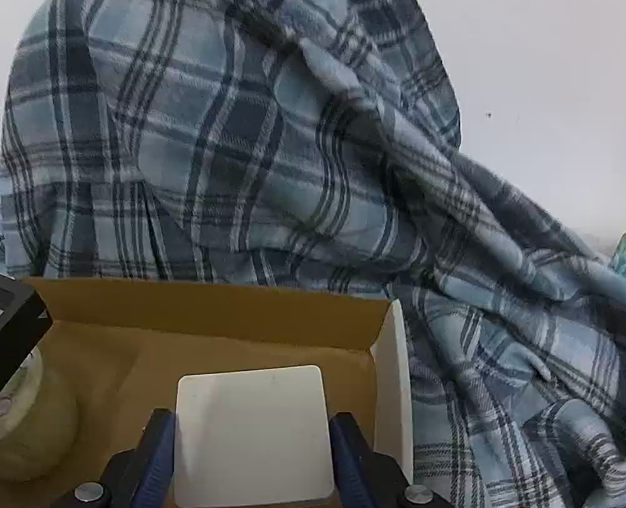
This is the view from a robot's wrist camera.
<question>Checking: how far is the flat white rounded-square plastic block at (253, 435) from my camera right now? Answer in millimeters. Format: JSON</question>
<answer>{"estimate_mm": 105}</answer>
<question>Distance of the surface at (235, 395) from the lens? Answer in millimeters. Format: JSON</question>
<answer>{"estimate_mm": 114}</answer>
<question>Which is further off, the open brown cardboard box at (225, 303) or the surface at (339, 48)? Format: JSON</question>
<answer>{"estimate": "open brown cardboard box at (225, 303)"}</answer>
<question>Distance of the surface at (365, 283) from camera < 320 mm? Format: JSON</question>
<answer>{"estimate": true}</answer>
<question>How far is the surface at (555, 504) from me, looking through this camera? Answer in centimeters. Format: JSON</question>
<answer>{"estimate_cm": 11.8}</answer>
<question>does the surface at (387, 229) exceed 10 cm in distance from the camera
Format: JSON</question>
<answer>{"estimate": true}</answer>
